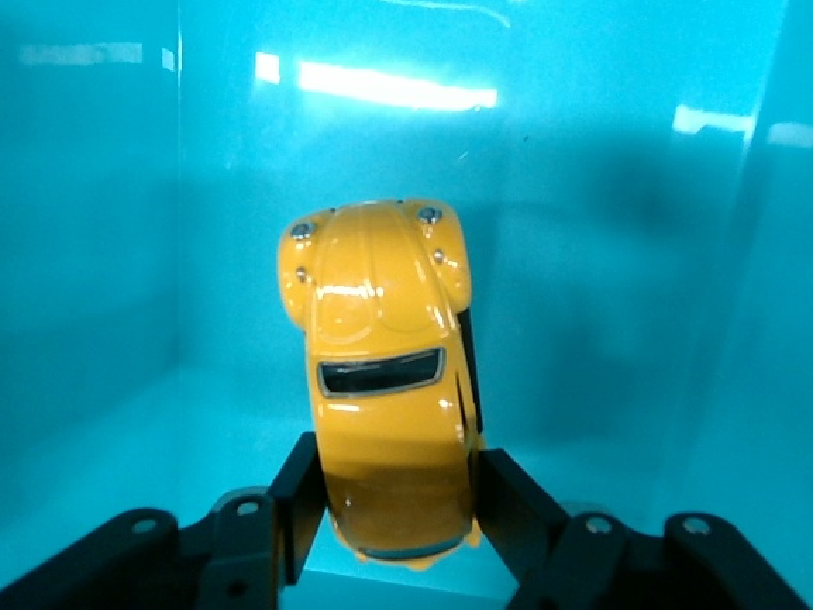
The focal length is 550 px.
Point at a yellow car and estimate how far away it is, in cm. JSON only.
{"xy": [375, 279], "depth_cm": 12.8}
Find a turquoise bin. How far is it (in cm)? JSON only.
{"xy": [644, 117], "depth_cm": 20.5}
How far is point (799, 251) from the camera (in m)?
0.178
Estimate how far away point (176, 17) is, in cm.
20.3
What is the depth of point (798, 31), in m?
0.186
